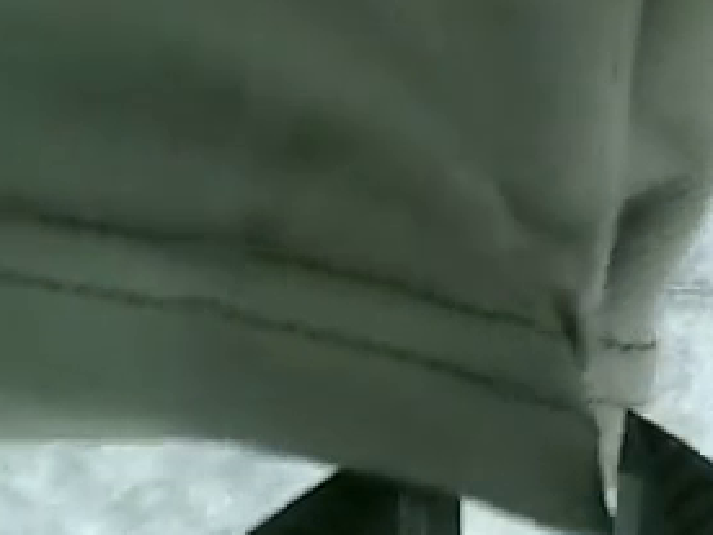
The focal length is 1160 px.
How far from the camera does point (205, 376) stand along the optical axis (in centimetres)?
13.4

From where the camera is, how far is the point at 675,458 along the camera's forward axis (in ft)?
0.403

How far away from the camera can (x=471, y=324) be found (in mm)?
136

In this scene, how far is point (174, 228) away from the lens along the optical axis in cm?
13.2

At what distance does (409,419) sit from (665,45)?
51 mm

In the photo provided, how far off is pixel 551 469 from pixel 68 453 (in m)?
0.054

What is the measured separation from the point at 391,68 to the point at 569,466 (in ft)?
0.161

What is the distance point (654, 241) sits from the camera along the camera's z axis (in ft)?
0.449

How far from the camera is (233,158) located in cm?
13.0

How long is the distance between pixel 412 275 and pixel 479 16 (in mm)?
31

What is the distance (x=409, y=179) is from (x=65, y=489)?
0.053 metres

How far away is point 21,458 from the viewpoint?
13.5 centimetres

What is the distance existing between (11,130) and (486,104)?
4.9 cm

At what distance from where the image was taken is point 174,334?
133 mm

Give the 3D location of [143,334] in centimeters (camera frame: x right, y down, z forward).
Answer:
(-2.3, 0.7, 13.3)

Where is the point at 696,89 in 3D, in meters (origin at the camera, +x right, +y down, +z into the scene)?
(0.039, -0.021, 0.130)

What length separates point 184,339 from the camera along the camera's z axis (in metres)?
0.133

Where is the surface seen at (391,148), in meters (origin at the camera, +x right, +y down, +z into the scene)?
(0.004, -0.013, 0.131)
